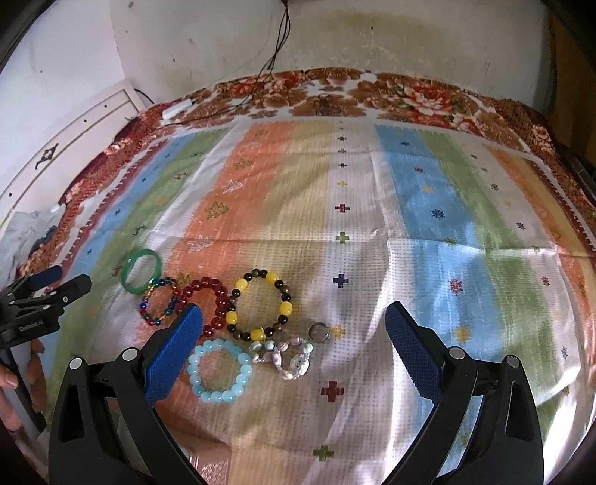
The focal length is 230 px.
The z-distance from the camera to the point at (393, 138) is 18.1 inches.
As far as I can tell, the point at (353, 79) is 26.4 inches from the camera.
The range from the camera to the point at (352, 346) is 7.8 inches.
In this photo, of the point at (364, 300) and the point at (340, 107), the more distant one is the point at (340, 107).
The point at (274, 332) lies at a distance from the point at (353, 79) of about 33.6 inches.
